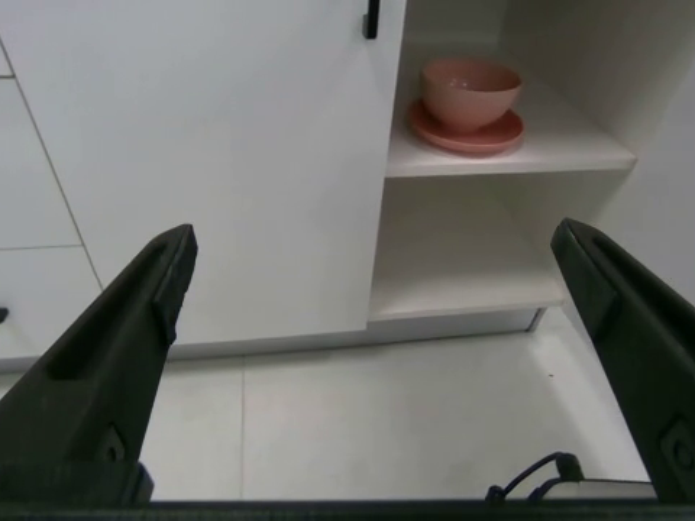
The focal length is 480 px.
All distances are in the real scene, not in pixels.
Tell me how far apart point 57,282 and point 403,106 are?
55.8 centimetres

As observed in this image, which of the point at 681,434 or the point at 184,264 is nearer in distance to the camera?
the point at 681,434

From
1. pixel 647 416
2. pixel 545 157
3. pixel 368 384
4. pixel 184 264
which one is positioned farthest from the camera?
pixel 368 384

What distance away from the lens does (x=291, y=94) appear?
511 mm

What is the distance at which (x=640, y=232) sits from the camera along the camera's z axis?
0.68 meters

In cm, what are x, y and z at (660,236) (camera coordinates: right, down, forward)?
(42.9, -3.2, 65.0)

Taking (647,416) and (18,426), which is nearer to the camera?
(18,426)

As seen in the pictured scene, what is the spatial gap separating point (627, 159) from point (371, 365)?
0.52m

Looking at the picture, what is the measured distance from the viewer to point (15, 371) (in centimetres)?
79.4

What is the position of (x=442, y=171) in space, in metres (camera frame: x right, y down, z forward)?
(0.126, -0.118, 0.635)

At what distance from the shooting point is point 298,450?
735mm

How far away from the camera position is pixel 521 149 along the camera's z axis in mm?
672

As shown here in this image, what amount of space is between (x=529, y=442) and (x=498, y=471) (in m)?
0.08

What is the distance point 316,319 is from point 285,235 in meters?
0.17

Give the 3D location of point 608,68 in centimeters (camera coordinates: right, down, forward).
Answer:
(39.0, -28.6, 71.2)

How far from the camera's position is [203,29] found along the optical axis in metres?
0.46

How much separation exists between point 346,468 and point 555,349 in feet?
1.51

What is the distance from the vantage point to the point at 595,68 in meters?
0.74

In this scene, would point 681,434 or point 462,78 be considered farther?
point 462,78

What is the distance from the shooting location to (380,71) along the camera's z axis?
505mm

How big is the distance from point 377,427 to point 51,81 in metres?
0.64

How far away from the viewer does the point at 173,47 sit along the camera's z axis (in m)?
0.47

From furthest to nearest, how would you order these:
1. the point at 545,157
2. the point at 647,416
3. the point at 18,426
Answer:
the point at 545,157
the point at 647,416
the point at 18,426
